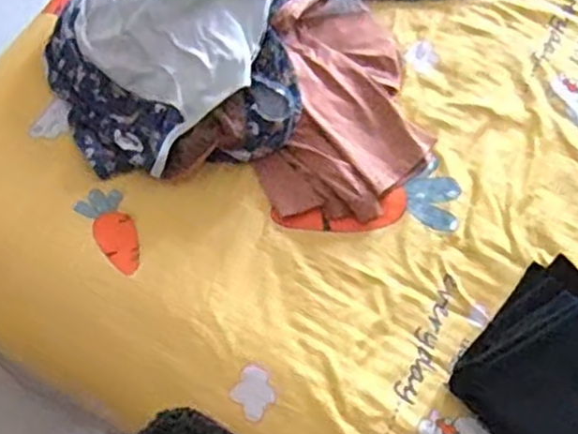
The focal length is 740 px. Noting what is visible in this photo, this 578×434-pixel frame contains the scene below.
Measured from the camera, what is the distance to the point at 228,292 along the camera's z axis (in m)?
1.004

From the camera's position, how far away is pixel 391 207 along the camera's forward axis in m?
1.068

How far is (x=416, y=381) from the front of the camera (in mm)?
961

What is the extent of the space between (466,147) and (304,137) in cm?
25.9

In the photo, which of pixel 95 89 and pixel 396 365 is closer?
pixel 396 365

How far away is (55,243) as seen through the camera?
1026 mm

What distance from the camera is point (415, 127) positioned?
1.138 metres

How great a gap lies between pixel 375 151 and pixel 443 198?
12.2 centimetres

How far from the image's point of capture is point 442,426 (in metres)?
0.932

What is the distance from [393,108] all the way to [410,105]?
3.2cm

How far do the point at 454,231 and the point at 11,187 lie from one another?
639 mm

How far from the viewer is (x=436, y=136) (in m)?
1.137

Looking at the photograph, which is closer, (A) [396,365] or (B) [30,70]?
(A) [396,365]

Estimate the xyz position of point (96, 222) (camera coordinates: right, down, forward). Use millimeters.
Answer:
(-273, 8, 1042)

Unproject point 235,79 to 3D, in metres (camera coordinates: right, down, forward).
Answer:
(-0.076, -0.196, 1.050)

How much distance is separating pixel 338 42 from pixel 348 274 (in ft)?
1.305

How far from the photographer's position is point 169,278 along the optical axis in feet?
3.329

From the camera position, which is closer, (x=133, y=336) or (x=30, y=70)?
(x=133, y=336)

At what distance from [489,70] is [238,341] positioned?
0.609 meters

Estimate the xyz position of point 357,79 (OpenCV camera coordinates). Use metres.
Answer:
(0.107, -0.216, 1.159)

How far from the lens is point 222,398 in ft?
3.101
